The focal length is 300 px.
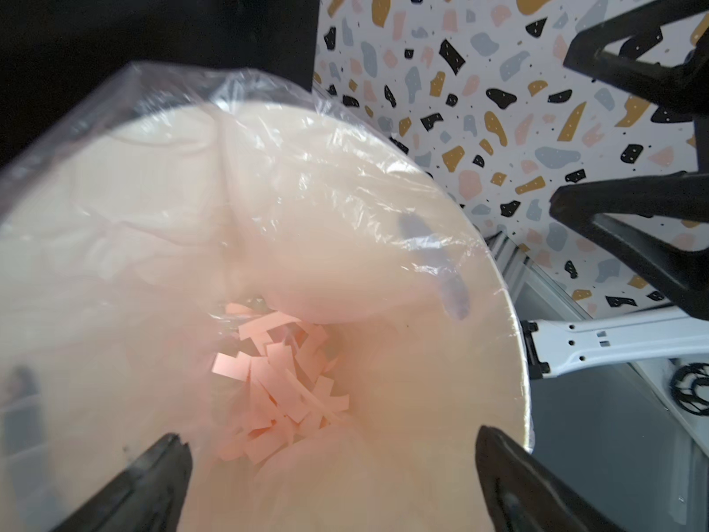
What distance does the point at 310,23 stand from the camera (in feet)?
0.818

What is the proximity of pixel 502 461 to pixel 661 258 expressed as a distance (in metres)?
0.117

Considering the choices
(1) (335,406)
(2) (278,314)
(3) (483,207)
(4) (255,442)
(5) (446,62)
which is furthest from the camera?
(3) (483,207)

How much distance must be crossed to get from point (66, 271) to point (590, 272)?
0.795 meters

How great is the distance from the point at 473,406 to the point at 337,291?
131 mm

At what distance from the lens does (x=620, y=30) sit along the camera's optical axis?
0.535 feet

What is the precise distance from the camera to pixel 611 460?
21.55 inches

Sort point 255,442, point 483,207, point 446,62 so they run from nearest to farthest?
point 255,442
point 446,62
point 483,207

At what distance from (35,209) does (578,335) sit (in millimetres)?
479

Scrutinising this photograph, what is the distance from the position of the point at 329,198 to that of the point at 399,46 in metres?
0.514

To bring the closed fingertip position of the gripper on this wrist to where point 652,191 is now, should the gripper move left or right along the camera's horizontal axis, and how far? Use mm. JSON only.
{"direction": "right", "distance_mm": 115}

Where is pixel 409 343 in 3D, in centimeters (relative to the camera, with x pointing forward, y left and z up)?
(26.2, -4.7, -6.4)

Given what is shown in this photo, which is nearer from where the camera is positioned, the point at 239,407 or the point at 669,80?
the point at 669,80

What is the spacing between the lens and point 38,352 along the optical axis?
11.3 centimetres

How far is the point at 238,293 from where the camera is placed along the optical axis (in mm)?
347

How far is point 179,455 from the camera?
0.083 meters

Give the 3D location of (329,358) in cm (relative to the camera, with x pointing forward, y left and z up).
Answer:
(35.9, 3.2, -10.7)

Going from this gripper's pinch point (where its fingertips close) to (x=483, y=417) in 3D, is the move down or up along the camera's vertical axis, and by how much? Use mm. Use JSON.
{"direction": "down", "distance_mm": 33}

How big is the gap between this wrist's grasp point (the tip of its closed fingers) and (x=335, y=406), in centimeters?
23.5

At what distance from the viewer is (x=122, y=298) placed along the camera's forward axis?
16.9 centimetres

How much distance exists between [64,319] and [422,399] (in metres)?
0.229

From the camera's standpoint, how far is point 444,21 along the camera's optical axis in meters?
0.523

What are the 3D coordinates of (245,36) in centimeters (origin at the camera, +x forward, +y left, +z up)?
(20.9, 7.7, 15.1)

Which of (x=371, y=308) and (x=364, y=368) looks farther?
(x=364, y=368)

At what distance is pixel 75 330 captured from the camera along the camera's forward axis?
134mm

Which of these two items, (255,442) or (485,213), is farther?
(485,213)

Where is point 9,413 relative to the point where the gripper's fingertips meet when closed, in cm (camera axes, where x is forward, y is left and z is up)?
(0.4, 11.8, 0.4)
